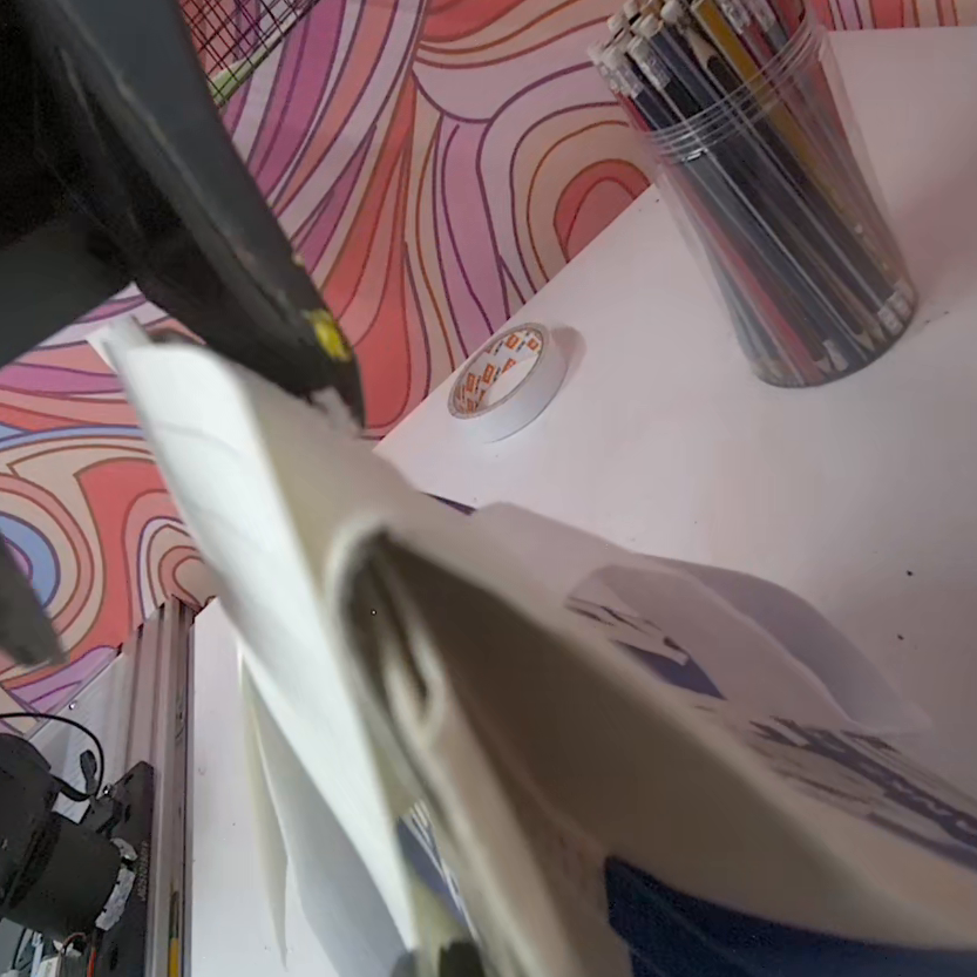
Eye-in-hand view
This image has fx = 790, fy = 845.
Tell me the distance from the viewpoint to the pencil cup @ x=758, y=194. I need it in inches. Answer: 13.7 in
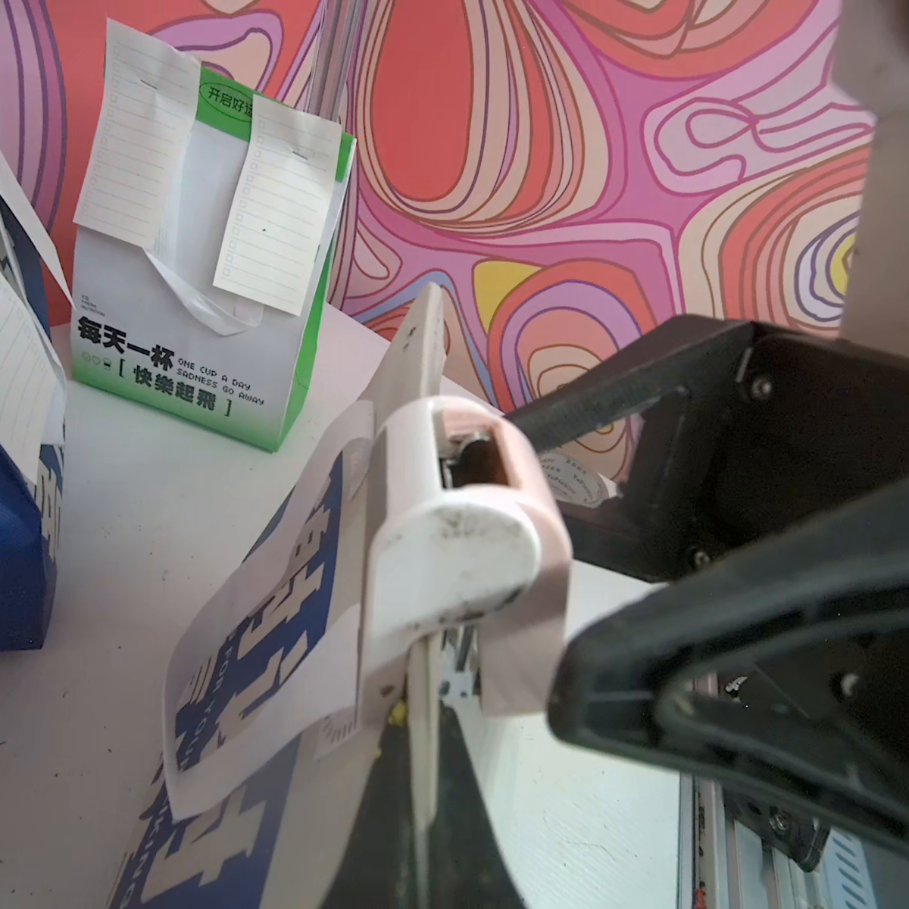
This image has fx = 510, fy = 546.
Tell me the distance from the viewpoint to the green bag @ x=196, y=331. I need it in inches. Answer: 17.4 in
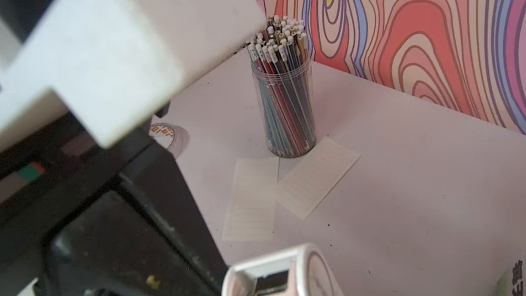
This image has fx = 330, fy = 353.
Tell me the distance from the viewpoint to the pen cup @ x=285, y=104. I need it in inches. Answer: 18.6 in
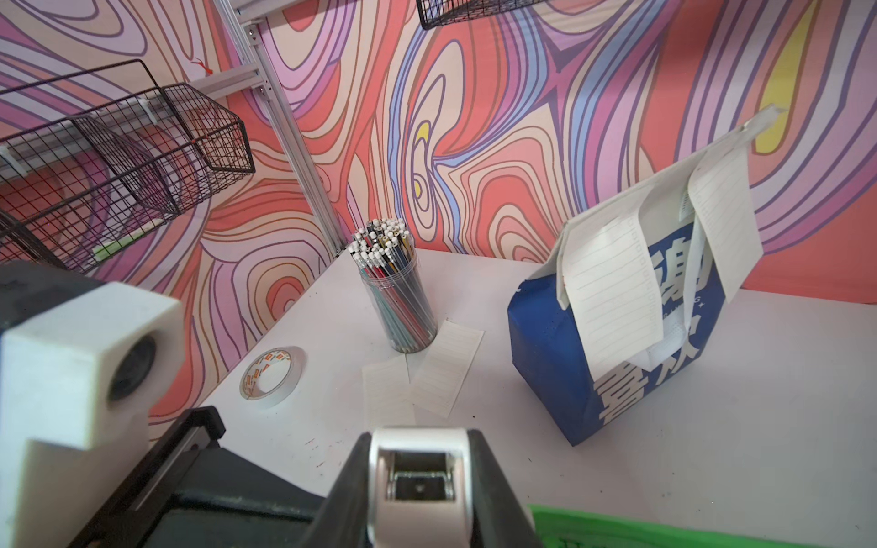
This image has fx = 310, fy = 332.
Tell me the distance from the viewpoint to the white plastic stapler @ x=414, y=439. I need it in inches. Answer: 3.4 in
